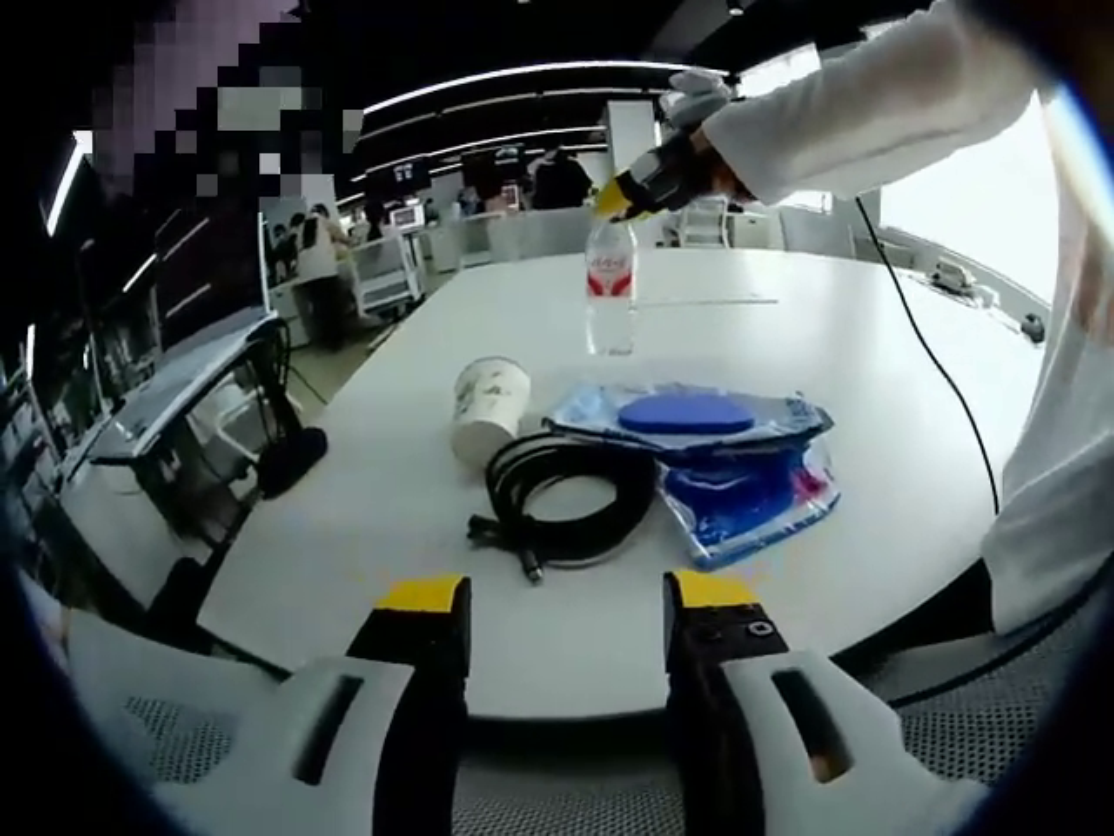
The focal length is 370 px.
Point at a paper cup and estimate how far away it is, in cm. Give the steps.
Position in the image: (493, 387)
Edge pixels: (455, 411), (522, 416)
Apparent size = √((522 − 455)² + (416 − 411)²) = 67 px
True size ≈ 5.4 cm
Distance from the camera = focal length × true size ÷ apparent size = 370 × 5.4 ÷ 67 = 29.8 cm
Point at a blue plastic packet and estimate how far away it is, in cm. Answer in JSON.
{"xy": [740, 505], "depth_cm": 22.3}
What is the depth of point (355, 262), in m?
2.27
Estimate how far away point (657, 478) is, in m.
0.23
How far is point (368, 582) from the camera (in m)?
0.21
